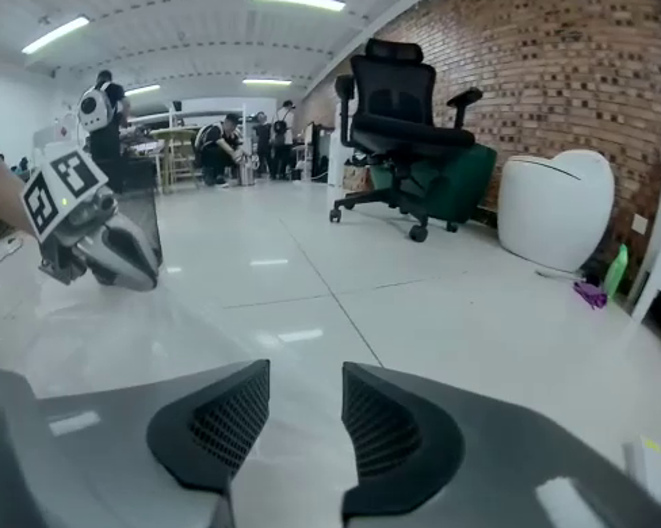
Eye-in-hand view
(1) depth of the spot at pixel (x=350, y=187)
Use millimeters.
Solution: About 2616 millimeters from the camera.
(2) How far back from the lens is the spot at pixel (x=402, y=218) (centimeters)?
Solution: I'd say 115.0 centimeters.
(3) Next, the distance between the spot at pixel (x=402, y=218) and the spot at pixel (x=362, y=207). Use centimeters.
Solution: ~32.5 centimeters
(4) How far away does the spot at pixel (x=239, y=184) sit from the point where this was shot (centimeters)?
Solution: About 261.8 centimeters from the camera.
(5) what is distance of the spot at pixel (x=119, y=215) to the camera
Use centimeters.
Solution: Maybe 18.7 centimeters.
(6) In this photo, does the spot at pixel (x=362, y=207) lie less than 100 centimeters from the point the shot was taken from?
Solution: no
